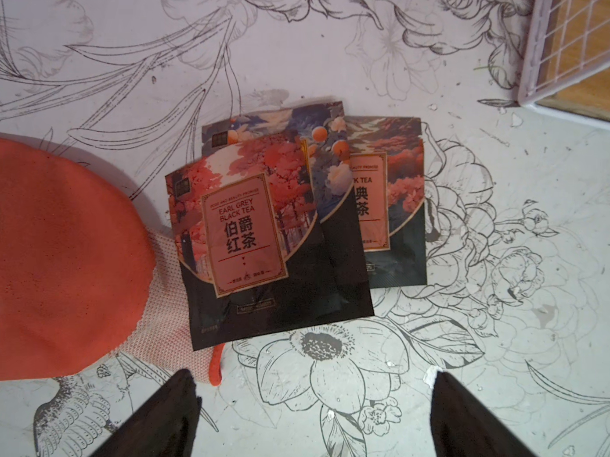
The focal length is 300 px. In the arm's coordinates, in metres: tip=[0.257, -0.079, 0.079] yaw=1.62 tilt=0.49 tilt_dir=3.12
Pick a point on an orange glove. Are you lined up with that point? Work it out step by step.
Orange glove: at (23, 232)
Spot straight below the gripper: (312, 332)
Gap right in the picture ≈ -0.147 m
Gap up in the picture ≈ 0.046 m
Picture right, in the arm's axes = (cos(yaw), sin(yaw)) = (cos(1.62), sin(1.62)) = (-0.049, 0.999)
Picture up, in the arm's axes = (-sin(yaw), cos(yaw)) = (-0.999, -0.049)
Move = gap right * picture right + gap up * picture up = -0.147 * (-0.049, 0.999) + 0.046 * (-0.999, -0.049) = (-0.039, -0.149) m
New position = tip + move = (0.257, -0.079) + (-0.039, -0.149) = (0.218, -0.228) m
Length of the move = sqrt((-0.039)^2 + (-0.149)^2) = 0.154 m
Lined up (within 0.02 m)? 0.154 >= 0.02, so no
